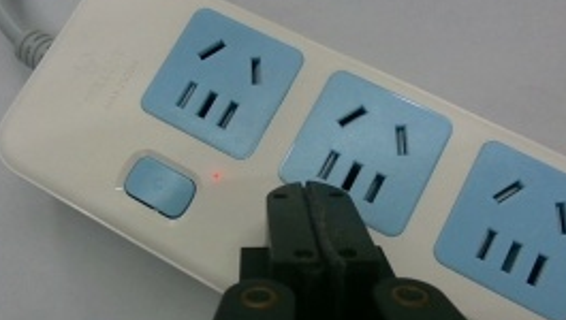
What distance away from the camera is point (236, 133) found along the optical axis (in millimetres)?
122

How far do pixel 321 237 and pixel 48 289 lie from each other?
104mm

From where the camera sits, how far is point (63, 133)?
124 mm

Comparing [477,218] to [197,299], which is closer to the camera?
[477,218]

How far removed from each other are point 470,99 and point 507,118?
0.042 ft

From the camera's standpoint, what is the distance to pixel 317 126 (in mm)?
122

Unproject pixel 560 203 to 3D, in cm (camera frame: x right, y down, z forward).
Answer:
(6.8, 1.1, 11.5)

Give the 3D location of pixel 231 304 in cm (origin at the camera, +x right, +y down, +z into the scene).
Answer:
(-0.8, 2.2, 6.8)

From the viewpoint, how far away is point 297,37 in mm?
130

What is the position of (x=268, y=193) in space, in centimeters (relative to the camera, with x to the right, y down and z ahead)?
(-0.4, 0.9, 11.8)

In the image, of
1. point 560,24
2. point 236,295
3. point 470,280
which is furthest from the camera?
point 560,24

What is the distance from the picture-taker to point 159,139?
0.402 ft

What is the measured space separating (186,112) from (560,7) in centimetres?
13.1

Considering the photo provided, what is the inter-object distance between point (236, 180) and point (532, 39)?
11.3 centimetres

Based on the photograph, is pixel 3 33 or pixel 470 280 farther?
pixel 3 33

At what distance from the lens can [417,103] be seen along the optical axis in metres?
0.12

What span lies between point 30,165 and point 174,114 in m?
0.04

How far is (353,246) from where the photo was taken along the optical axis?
7.9 cm

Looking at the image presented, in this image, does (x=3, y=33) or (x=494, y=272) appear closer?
(x=494, y=272)

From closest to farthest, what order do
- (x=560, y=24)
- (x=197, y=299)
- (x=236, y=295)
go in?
(x=236, y=295)
(x=197, y=299)
(x=560, y=24)

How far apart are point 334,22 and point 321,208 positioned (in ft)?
0.31

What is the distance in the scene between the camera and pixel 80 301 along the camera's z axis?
0.14m

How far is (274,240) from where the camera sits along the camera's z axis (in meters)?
0.08
